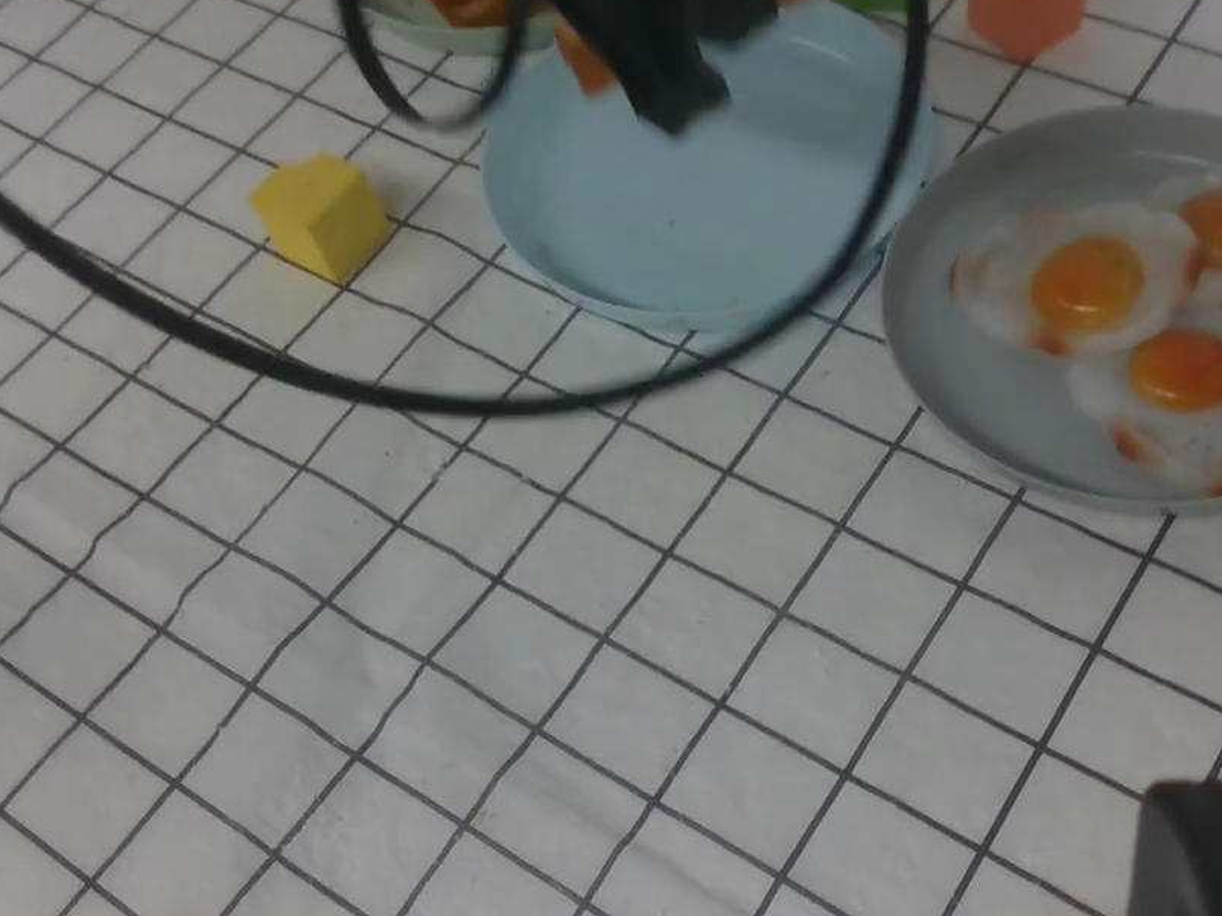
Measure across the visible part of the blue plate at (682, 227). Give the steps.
True size ~ 16.5 cm
Opposite edges: (495, 218), (884, 143)
Apparent size = sqrt((884 - 495)**2 + (218 - 143)**2) = 396 px
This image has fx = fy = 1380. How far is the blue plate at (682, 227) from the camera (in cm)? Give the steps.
Depth = focal length * true size / apparent size = 1380 * 16.5 / 396 = 57.5 cm
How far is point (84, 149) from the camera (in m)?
0.651
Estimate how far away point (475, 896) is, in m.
0.438
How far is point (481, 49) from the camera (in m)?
0.643
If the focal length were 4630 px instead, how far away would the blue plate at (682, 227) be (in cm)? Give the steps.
Depth = focal length * true size / apparent size = 4630 * 16.5 / 396 = 192.9 cm
